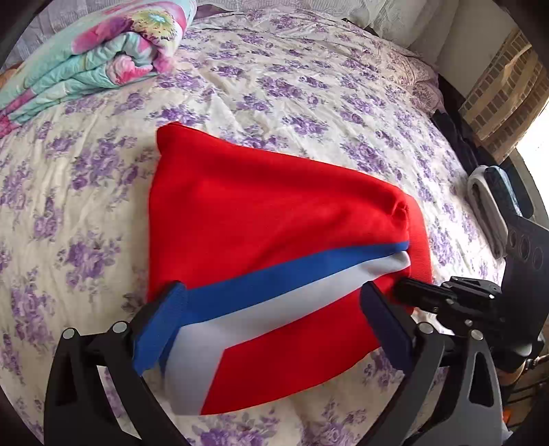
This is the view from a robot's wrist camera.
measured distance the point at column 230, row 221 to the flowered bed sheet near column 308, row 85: 0.317 m.
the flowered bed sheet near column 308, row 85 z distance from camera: 0.311 m.
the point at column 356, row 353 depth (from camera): 0.109 m.
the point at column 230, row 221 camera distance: 0.132 m.
